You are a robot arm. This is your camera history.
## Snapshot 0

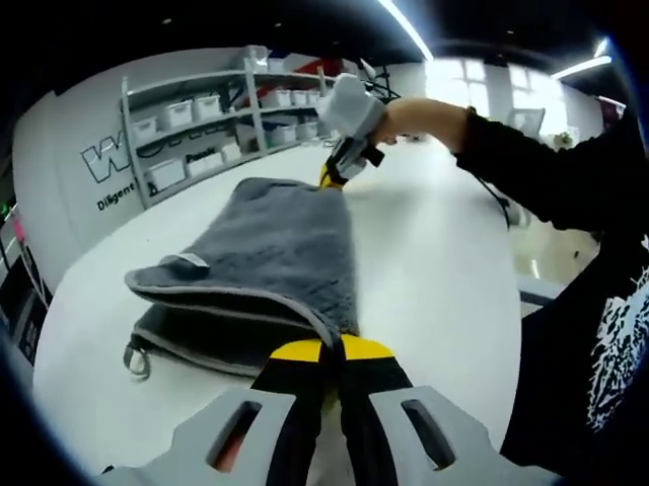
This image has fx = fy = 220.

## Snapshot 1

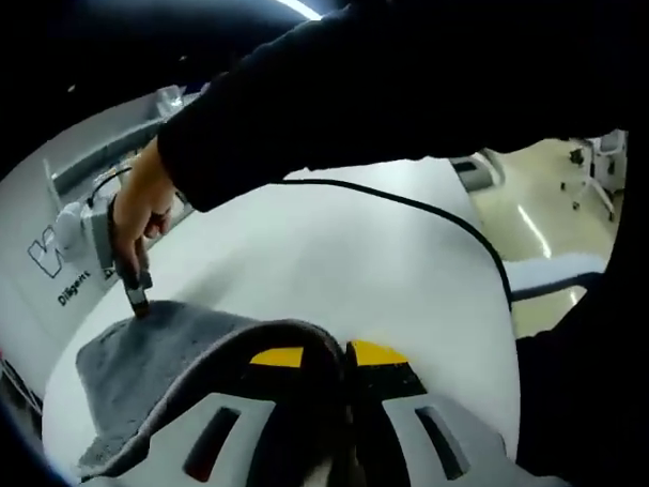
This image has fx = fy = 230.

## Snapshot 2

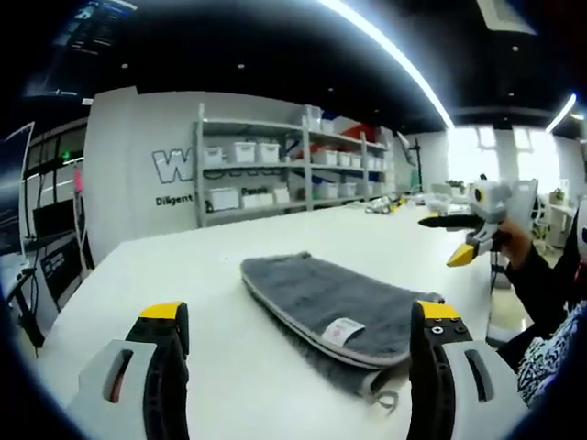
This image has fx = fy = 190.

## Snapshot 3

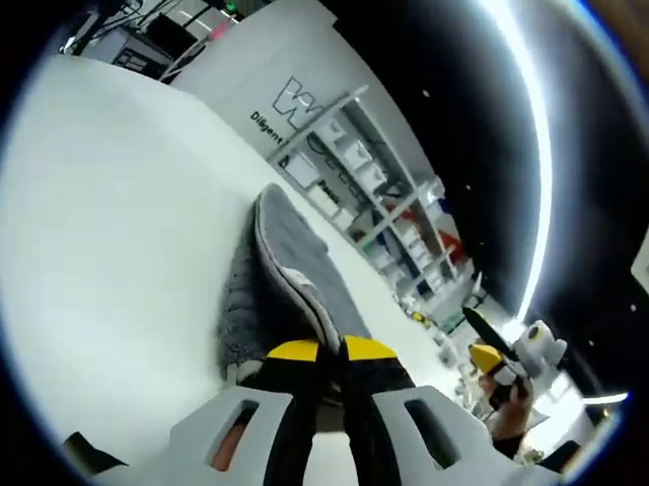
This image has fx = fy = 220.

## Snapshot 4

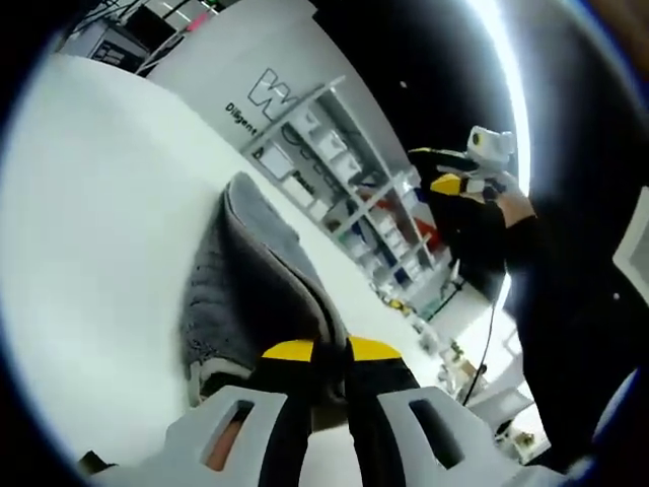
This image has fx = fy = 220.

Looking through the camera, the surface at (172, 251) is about 5.0 inches away.
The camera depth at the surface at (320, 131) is 88.9 inches.
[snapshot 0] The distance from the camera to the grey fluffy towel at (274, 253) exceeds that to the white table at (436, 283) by 1.3 inches.
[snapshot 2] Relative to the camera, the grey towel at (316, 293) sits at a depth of 11.3 inches.
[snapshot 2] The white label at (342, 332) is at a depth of 7.4 inches.
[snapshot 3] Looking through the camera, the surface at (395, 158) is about 98.1 inches away.
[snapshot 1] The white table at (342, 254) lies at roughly 8.3 inches from the camera.
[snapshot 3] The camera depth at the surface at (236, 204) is 10.6 inches.
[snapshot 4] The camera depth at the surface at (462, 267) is 198.5 inches.
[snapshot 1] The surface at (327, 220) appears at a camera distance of 11.3 inches.
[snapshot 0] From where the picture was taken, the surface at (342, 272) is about 6.9 inches away.
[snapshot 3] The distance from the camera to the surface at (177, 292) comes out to 3.8 inches.
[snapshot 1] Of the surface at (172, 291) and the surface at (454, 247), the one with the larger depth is the surface at (172, 291).
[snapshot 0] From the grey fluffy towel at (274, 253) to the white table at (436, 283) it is 5.6 inches.
